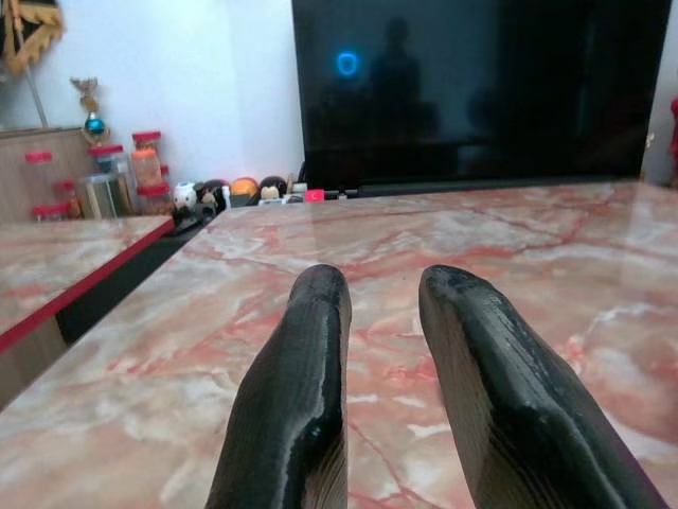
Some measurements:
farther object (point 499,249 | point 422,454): Point 499,249.
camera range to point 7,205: 43.8 inches.
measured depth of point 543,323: 14.1 inches.
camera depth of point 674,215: 23.9 inches.
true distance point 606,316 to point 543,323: 2.2 inches.
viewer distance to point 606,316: 14.3 inches.
